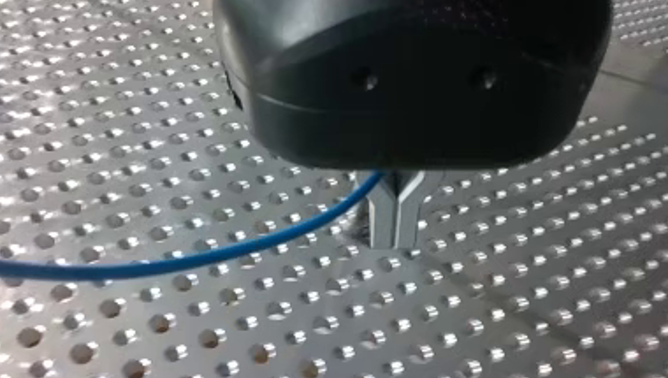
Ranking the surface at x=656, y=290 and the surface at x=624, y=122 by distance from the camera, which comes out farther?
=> surface at x=624, y=122
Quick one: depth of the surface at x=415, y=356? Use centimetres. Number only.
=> 21.4
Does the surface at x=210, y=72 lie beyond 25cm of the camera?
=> Yes
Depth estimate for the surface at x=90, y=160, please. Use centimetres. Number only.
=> 26.5
